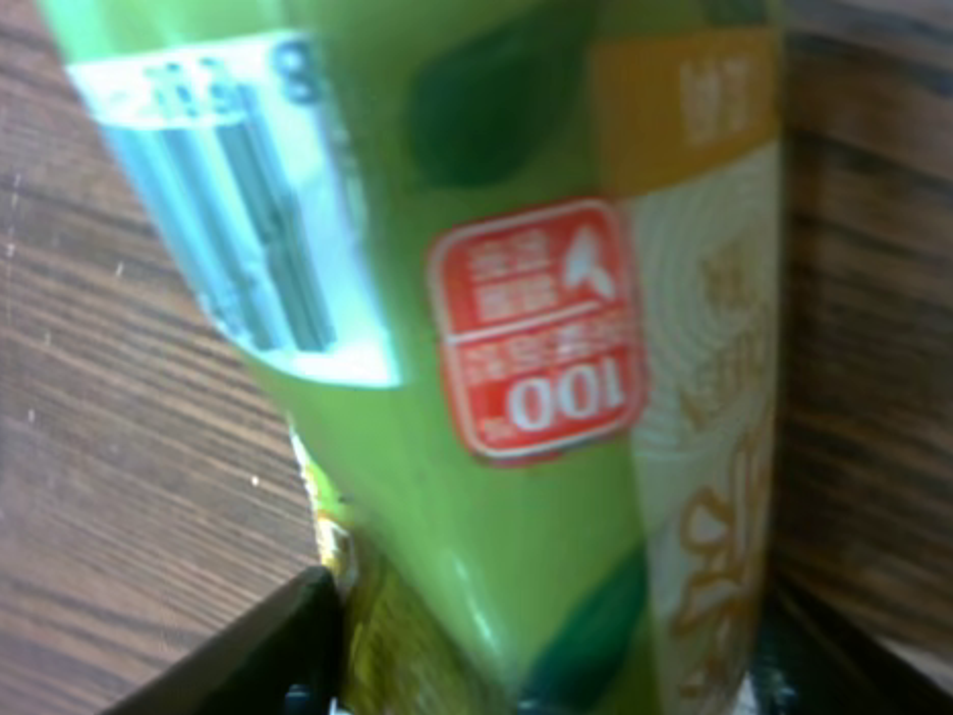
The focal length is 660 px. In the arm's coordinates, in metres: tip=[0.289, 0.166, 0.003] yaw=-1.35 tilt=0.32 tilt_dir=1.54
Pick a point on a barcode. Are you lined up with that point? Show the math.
Barcode: pixel (233, 225)
Going straight down, the gripper lands at: (568, 553)
Error right in the picture ≈ -0.018 m
Error up in the picture ≈ 0.057 m
Picture right, in the arm's axes = (cos(yaw), sin(yaw)) = (cos(-1.35), sin(-1.35)) = (0.219, -0.976)
Picture up, in the arm's axes = (-sin(yaw), cos(yaw)) = (0.976, 0.219)
Move = error right × picture right + error up × picture up = -0.018 × (0.219, -0.976) + 0.057 × (0.976, 0.219) = (0.052, 0.030) m
Goal = tip + move = (0.289, 0.166) + (0.052, 0.030) = (0.341, 0.196) m
Length of the move = √(0.052² + 0.030²) = 0.060 m
Lined up (within 0.02 m)? 0.060 ≥ 0.02, so no
